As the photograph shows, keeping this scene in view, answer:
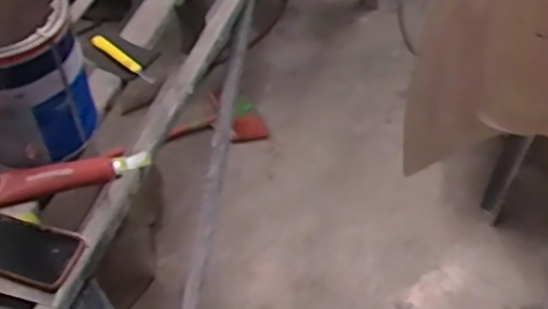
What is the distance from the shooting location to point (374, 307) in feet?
5.808

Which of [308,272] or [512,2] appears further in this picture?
[308,272]

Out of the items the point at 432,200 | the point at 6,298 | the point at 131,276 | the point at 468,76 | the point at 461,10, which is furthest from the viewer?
the point at 432,200

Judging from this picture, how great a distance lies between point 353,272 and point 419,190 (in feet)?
1.002

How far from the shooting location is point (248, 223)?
1992 mm

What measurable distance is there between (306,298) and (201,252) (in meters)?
0.536

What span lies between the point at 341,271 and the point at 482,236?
0.387m

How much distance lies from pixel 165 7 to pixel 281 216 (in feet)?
2.994

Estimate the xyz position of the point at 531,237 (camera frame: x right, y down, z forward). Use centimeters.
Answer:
(68.3, 21.9, 189.2)

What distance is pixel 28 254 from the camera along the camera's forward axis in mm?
918

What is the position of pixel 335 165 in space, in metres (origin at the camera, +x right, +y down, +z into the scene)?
(0.183, 0.032, 2.119)

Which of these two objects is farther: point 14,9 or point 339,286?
point 339,286

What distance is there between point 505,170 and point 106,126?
4.107 feet

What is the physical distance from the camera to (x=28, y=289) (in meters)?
0.879

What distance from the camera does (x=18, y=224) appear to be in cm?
92.5

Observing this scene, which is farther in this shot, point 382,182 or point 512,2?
point 382,182

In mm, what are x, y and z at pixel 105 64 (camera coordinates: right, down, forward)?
(-272, -145, 1137)

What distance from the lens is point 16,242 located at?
0.916 metres

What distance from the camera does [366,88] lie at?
2135mm

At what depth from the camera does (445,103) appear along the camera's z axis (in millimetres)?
558

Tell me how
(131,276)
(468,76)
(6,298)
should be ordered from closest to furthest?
(468,76) < (6,298) < (131,276)

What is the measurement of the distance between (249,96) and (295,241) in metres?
0.668

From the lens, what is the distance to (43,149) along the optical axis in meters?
0.996
